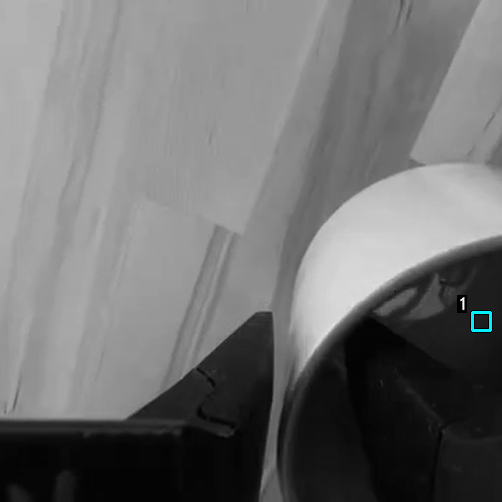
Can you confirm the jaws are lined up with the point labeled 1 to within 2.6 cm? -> nope
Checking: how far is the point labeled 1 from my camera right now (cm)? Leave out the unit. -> 15.4
